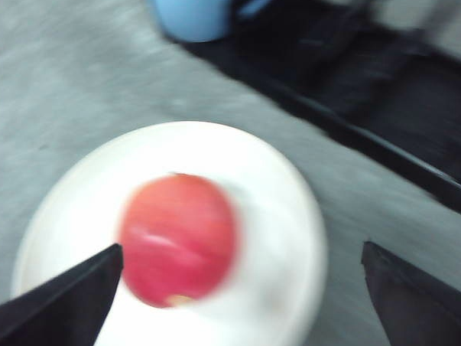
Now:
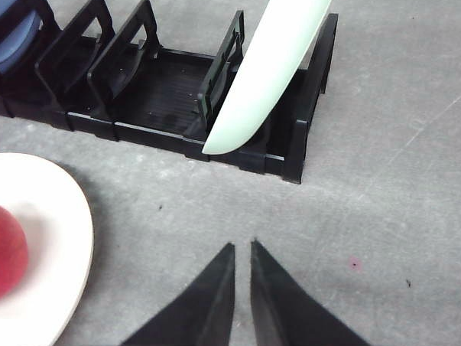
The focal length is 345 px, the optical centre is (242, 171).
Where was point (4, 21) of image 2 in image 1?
out of view
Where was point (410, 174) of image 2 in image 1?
out of view
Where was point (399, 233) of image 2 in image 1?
out of view
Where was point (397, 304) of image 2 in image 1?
out of view
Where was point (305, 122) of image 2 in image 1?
out of view
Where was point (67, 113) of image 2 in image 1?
[300, 96]
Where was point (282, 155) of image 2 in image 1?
out of view
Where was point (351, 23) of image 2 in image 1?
out of view
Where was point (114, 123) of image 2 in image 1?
[355, 128]
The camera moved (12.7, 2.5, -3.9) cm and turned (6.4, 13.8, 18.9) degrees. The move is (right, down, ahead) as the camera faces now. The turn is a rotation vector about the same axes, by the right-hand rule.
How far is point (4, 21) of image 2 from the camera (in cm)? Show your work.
Match in image 1: out of view, so can't triangulate
Depth ~ 31.8 cm
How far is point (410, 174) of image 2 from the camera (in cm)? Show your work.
Match in image 1: out of view, so can't triangulate
Depth ~ 28.8 cm
